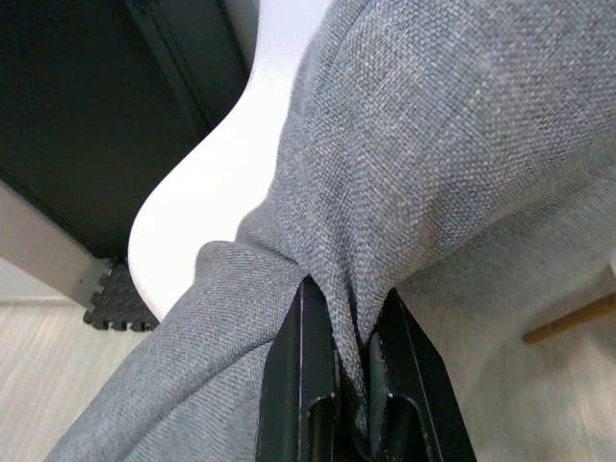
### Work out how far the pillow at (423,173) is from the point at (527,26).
3.1 cm

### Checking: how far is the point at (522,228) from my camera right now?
10.9 cm

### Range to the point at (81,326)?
101.1 cm

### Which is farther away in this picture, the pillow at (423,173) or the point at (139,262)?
the point at (139,262)

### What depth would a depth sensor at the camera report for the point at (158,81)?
59.6 cm

